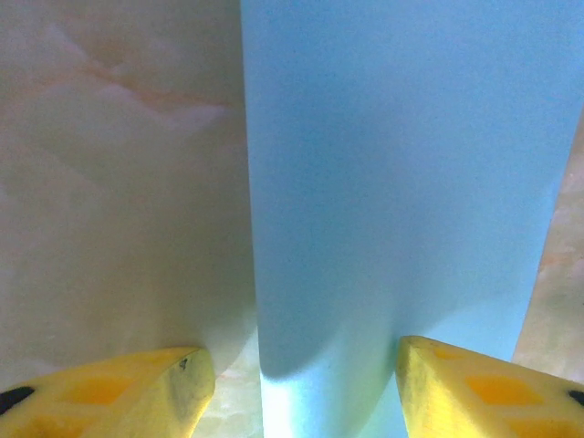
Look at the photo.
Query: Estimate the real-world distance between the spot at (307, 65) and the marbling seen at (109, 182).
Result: 4 cm.
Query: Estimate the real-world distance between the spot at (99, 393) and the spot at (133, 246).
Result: 3 cm.
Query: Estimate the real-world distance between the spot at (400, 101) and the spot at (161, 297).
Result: 7 cm.
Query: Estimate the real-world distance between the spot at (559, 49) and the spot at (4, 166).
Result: 12 cm.
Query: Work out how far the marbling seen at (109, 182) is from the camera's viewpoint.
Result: 7 cm.
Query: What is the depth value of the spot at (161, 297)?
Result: 8 cm.
